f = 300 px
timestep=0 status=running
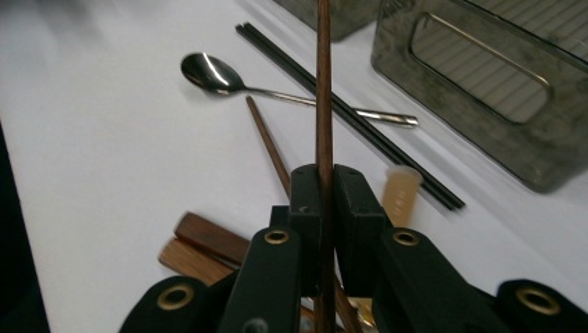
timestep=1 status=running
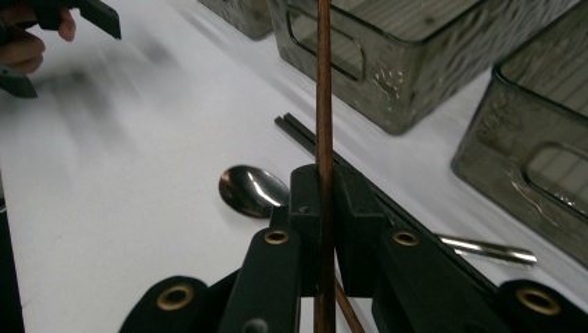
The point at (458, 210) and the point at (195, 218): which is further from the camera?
The point at (195, 218).
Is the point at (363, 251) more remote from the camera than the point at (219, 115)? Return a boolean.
False
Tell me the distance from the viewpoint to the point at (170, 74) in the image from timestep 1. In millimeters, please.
Approx. 311mm.
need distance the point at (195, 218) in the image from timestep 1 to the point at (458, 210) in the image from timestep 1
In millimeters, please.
Approx. 169mm.
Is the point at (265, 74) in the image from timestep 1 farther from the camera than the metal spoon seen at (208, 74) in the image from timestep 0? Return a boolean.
True
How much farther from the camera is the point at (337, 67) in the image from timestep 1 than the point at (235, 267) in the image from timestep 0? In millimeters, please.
58mm.
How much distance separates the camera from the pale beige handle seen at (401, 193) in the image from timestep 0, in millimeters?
Approx. 172mm.
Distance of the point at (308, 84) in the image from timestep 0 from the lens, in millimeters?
Approx. 235mm.
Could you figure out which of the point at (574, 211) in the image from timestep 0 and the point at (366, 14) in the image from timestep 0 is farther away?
The point at (366, 14) in the image from timestep 0.
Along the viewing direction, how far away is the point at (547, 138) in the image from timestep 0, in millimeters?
Approx. 153mm.
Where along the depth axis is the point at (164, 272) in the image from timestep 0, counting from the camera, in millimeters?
Approx. 171mm.
